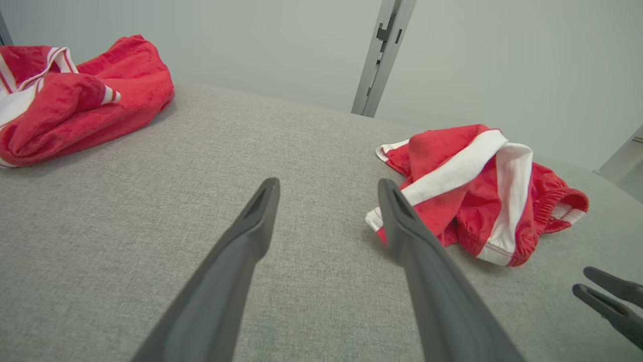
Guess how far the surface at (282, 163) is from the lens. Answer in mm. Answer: 272 millimetres
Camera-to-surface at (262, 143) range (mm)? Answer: 295 millimetres
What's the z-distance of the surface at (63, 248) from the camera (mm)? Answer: 161 millimetres
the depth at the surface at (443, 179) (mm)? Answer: 193 millimetres
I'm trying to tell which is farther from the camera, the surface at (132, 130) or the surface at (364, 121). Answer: the surface at (364, 121)
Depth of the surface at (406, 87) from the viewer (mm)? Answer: 708 millimetres
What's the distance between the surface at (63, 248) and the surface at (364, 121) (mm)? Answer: 393 millimetres
